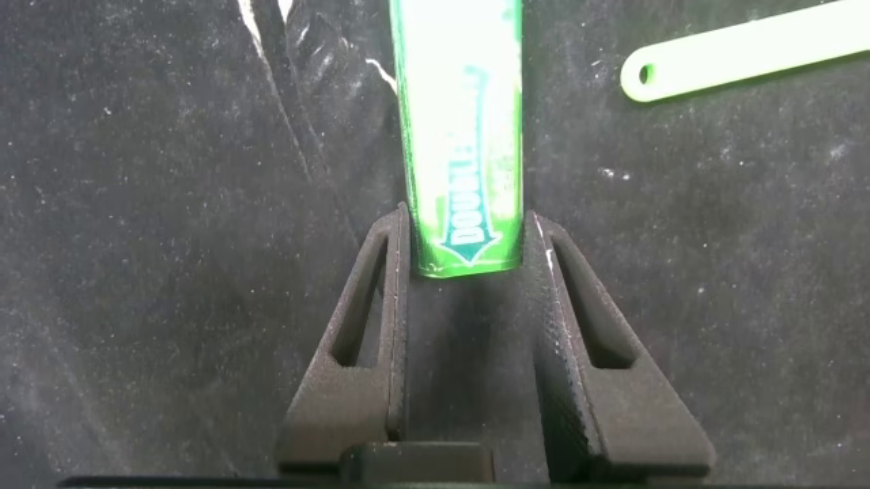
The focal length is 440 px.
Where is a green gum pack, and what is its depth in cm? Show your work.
Location: (457, 136)
Edge pixels: (402, 139), (520, 138)
Apparent size = sqrt((520 - 402)^2 + (139 - 138)^2) = 118 px
True size: about 3.0 cm
Distance from the camera = focal length * true size / apparent size = 440 * 3.0 / 118 = 11.2 cm
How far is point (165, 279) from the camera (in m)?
0.125
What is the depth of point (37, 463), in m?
0.139
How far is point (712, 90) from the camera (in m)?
0.128
